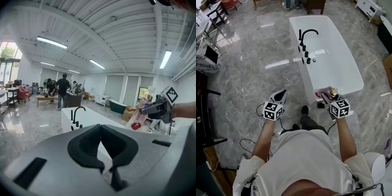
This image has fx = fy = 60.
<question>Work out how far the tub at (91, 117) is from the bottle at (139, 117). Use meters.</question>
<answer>1.51 m</answer>
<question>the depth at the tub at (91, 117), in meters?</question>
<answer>1.60 m</answer>
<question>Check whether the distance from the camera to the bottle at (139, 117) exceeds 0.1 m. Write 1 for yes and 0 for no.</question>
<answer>1</answer>
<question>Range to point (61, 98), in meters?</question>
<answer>2.41 m</answer>
